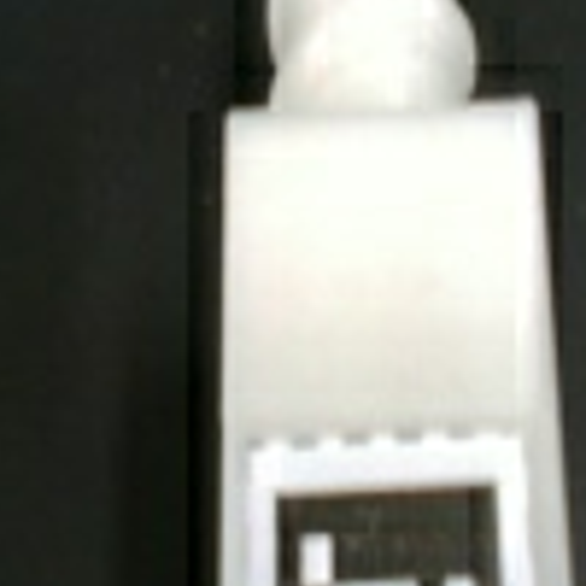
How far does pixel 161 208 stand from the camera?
0.125 m

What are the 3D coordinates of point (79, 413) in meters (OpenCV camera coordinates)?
(-0.027, 0.009, 0.118)

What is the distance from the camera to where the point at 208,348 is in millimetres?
119

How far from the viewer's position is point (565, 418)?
0.114 meters

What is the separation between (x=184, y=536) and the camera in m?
0.113

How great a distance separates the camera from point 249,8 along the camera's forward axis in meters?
0.132

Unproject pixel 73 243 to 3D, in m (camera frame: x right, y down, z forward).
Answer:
(-0.029, -0.004, 0.124)

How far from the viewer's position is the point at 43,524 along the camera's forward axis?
11.5 cm

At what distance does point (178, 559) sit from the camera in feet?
0.369

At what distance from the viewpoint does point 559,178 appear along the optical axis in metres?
0.123

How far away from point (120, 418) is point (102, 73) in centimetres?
2.9

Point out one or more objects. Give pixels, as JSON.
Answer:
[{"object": "white leg", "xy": [389, 383]}]

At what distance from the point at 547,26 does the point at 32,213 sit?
7.2 cm
